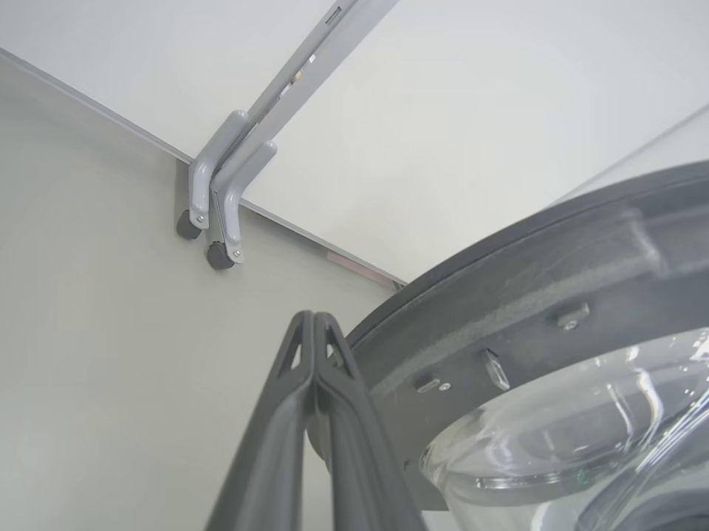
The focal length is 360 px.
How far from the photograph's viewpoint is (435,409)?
20.3cm

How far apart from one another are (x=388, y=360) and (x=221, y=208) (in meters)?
0.58

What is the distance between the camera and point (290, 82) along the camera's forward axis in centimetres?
61.5

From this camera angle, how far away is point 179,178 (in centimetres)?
72.3

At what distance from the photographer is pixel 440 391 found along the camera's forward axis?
0.19 meters

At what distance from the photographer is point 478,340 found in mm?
172

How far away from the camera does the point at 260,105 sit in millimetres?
629

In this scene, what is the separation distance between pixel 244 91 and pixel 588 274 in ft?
2.02

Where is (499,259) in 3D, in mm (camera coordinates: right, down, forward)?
(62, -2, 166)

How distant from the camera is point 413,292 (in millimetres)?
194

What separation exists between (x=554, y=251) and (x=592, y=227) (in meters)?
0.02

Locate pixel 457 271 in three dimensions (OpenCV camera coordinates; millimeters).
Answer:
(48, 3, 181)

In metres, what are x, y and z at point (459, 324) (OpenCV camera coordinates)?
(0.048, 0.027, 0.175)

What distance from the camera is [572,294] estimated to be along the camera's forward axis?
0.16 metres

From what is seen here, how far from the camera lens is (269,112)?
0.63 meters
